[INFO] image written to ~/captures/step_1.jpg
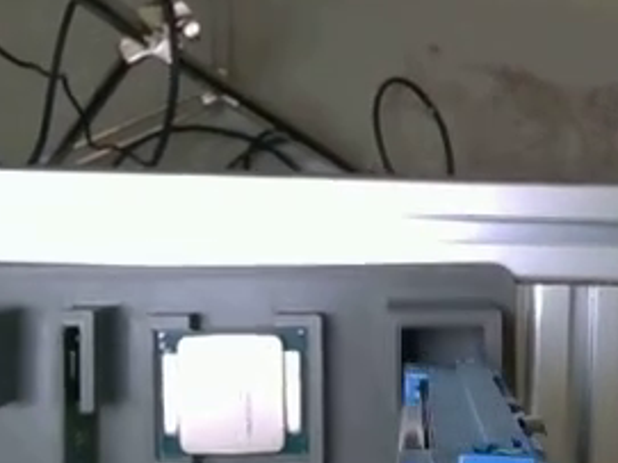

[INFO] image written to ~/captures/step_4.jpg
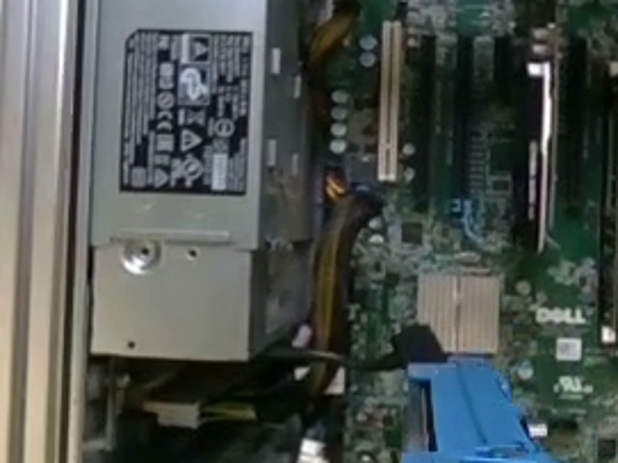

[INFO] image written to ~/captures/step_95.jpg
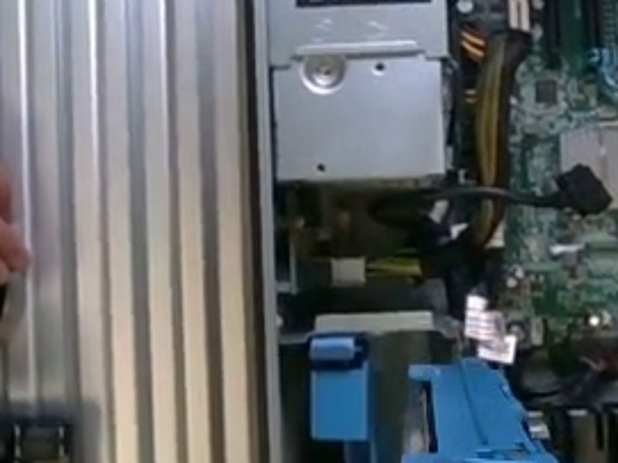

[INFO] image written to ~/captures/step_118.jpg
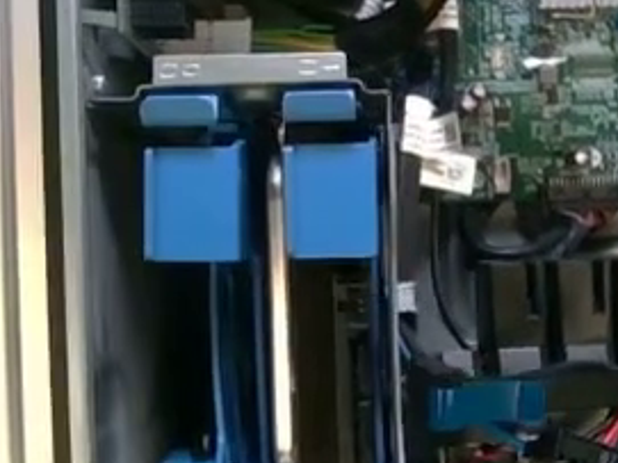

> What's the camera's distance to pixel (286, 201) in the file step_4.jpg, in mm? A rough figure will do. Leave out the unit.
414
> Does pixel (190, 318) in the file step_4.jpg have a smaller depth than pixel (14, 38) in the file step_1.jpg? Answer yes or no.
Yes.
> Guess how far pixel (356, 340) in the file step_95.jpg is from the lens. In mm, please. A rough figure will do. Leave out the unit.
348
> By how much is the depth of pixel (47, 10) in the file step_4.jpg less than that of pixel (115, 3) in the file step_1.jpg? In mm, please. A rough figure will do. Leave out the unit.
156
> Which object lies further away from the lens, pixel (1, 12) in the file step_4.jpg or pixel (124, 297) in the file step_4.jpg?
pixel (1, 12) in the file step_4.jpg
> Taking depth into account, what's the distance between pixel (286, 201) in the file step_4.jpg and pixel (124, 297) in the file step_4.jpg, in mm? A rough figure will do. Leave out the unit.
89
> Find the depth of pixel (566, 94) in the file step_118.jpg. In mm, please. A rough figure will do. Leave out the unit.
340
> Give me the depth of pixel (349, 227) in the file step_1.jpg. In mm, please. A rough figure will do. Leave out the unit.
339
